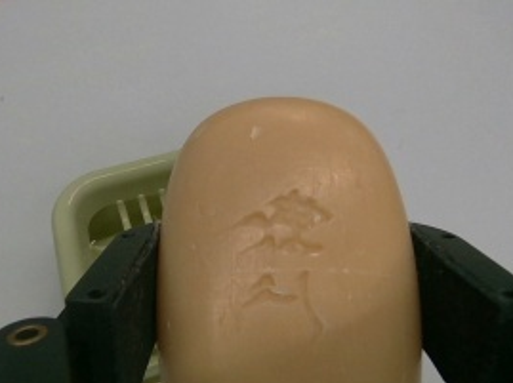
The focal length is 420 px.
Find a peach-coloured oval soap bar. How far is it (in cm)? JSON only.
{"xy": [290, 322], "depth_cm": 7.0}
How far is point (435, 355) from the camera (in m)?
0.083
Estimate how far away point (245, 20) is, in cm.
26.4
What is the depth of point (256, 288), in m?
0.072
